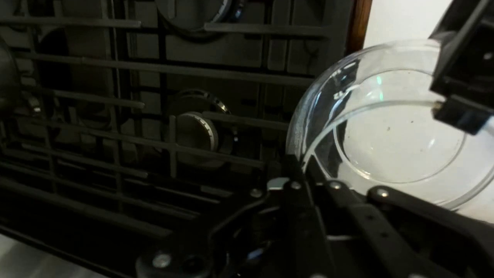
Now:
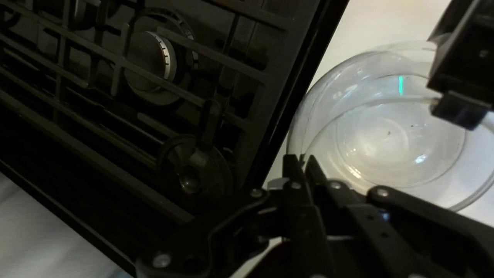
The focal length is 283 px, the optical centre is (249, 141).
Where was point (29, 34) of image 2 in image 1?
[76, 143]
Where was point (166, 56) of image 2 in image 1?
[208, 130]
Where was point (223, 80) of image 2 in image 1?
[266, 136]
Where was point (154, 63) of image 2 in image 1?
[196, 137]
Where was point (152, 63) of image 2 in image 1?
[195, 137]
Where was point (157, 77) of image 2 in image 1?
[212, 153]
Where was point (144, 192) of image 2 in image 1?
hidden
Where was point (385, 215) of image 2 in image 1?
on the gripper
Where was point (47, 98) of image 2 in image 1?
[111, 195]
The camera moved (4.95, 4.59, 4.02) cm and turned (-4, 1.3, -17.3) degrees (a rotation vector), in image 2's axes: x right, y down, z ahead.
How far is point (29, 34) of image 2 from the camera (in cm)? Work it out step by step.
In image 1: (76, 143)
Lens distortion: small
Without the rotation = (76, 143) rotated by (4, -1.3, 17.3) degrees = (76, 70)
Disparity in x = 76 - 29 = 47 px
Pixels from centre = 76 - 249 = -173 px
Depth = (focal length · move right - pixels from centre · move ahead) / disparity = (283 · 4.95 - (-173) · 4.02) / 47 = (1400.85 - (-695.46)) / 47 = 2096.31 / 47 = 44.6 cm
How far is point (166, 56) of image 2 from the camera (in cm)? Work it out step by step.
In image 1: (208, 130)
Lens distortion: small
Without the rotation = (208, 130) rotated by (4, -1.3, 17.3) degrees = (209, 98)
Disparity in x = 209 - 166 = 43 px
Pixels from centre = 209 - 249 = -40 px
Depth = (focal length · move right - pixels from centre · move ahead) / disparity = (283 · 4.95 - (-40) · 4.02) / 43 = (1400.85 - (-160.8)) / 43 = 1561.65 / 43 = 36.3 cm
